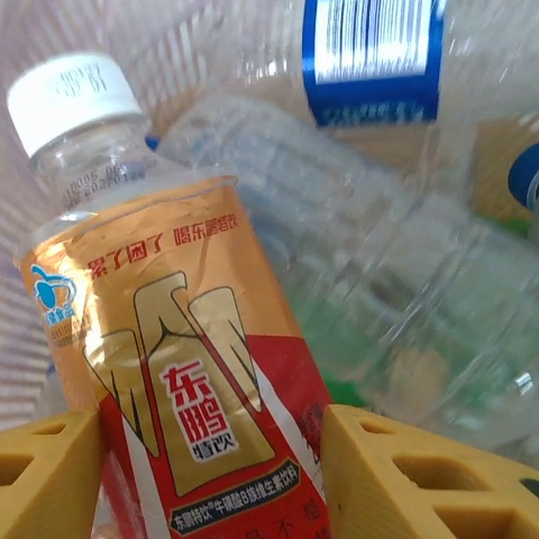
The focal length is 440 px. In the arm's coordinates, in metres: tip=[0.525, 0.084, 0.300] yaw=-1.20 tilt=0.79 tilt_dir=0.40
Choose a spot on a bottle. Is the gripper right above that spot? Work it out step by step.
Bottle: at (179, 359)
Spot straight below the gripper: (212, 426)
Error right in the image ~ -0.006 m
Error up in the image ~ 0.013 m
Image right, in the arm's axes = (cos(yaw), sin(yaw)) = (cos(-1.20), sin(-1.20)) = (0.362, -0.932)
Image up, in the arm's axes = (-sin(yaw), cos(yaw)) = (0.932, 0.362)
Move = error right * image right + error up * image up = -0.006 * (0.362, -0.932) + 0.013 * (0.932, 0.362) = (0.010, 0.010) m
Target = tip + move = (0.525, 0.084) + (0.010, 0.010) = (0.535, 0.094) m
Length of the move = sqrt(0.010**2 + 0.010**2) = 0.014 m
Lined up (within 0.02 m)? 0.014 < 0.02, so yes
